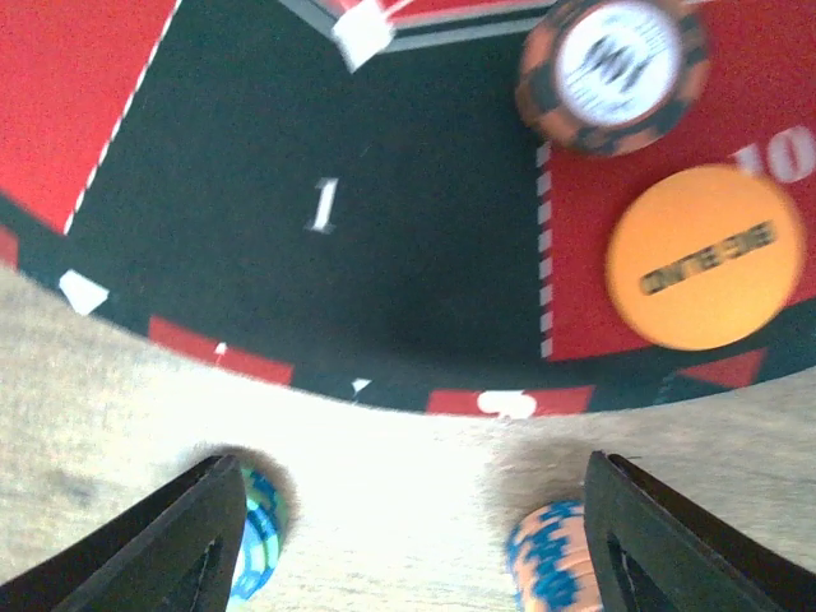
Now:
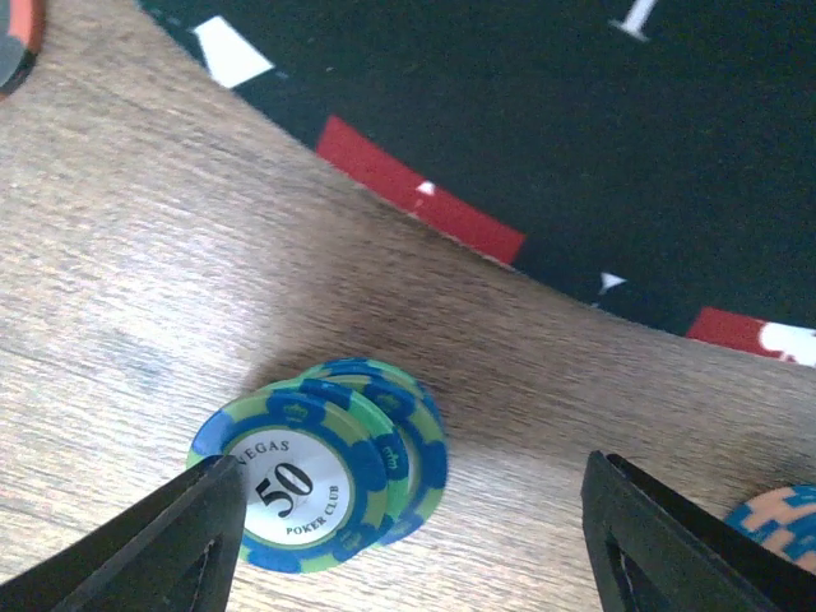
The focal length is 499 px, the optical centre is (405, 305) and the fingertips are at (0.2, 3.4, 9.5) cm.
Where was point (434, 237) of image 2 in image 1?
[236, 377]
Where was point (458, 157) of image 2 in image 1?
[236, 324]
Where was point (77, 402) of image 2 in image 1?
[41, 522]
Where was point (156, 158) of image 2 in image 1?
[56, 360]
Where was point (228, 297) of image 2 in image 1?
[121, 435]
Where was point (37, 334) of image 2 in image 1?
[7, 482]
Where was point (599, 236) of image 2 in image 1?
[343, 356]
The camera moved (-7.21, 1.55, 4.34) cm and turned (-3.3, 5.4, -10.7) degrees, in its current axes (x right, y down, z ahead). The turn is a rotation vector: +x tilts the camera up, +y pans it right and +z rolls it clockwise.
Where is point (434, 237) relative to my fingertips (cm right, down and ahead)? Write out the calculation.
Same point in image 1: (236, 377)
Lens distortion: small
Without the rotation = (236, 377) rotated by (3.3, -5.4, 10.7) degrees = (175, 312)
Parallax in x = 175 - 434 = -259 px
Pixels from centre = 175 - 405 = -230 px
Depth = (focal length * move right - pixels from centre * move ahead) / parallax = (499 * (-7.21) - (-230) * 4.34) / (-259) = (-3597.79 - (-998.2)) / (-259) = -2599.59 / (-259) = 10.0 cm
Right of the camera = (x - centre x) * depth / focal length = (434 - 405) * 10.0 / 499 = 0.6 cm
Down from the camera = (y - centre y) * depth / focal length = (237 - 305) * 10.0 / 499 = -1.4 cm
From the fingertips = (right, down, depth) - fingertips = (0.6, -1.4, 10.0) - (0.2, 3.4, 9.5) = (0.4, -4.8, 0.5) cm
If I closed now, would that point be between the fingertips? no
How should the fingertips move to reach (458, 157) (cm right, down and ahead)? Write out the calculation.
Same point in image 1: (236, 324)
Lens distortion: small
Without the rotation = (236, 324) rotated by (3.3, -5.4, 10.7) degrees = (184, 258)
Parallax in x = 184 - 458 = -274 px
Pixels from centre = 184 - 405 = -221 px
Depth = (focal length * move right - pixels from centre * move ahead) / parallax = (499 * (-7.21) - (-221) * 4.34) / (-274) = (-3597.79 - (-959.14)) / (-274) = -2638.65 / (-274) = 9.6 cm
Right of the camera = (x - centre x) * depth / focal length = (458 - 405) * 9.6 / 499 = 1.0 cm
Down from the camera = (y - centre y) * depth / focal length = (157 - 305) * 9.6 / 499 = -2.8 cm
From the fingertips = (right, down, depth) - fingertips = (1.0, -2.8, 9.6) - (0.2, 3.4, 9.5) = (0.8, -6.2, 0.1) cm
If I closed now, would that point be between the fingertips? no
